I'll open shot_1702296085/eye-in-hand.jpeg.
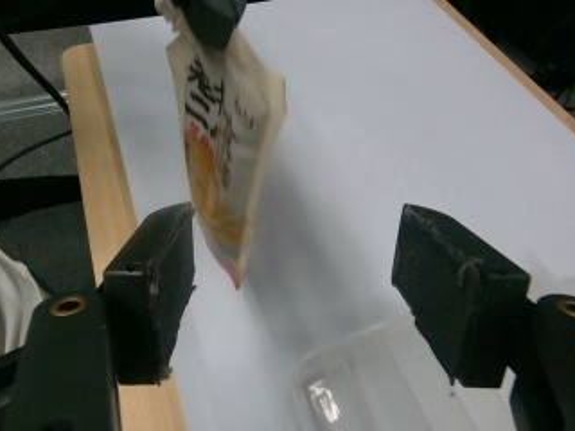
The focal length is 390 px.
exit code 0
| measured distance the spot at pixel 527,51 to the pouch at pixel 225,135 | 1798 mm |
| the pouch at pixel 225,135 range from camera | 160 mm |
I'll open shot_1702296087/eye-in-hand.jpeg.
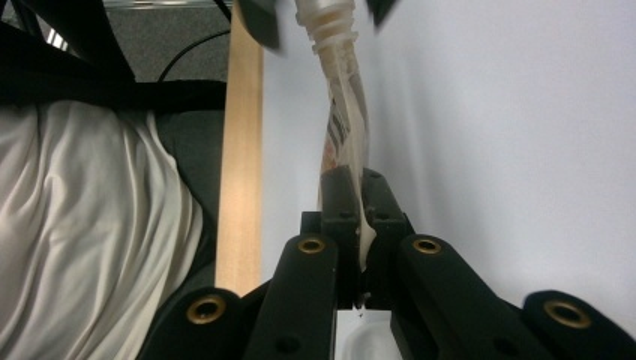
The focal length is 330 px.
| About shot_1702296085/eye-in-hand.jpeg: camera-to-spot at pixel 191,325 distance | 307 mm |
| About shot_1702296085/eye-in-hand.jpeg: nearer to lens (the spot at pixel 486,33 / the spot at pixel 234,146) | The spot at pixel 234,146 |
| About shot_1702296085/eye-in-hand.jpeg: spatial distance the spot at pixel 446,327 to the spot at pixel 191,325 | 258 mm |
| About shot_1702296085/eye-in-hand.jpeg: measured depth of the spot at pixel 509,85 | 518 mm |
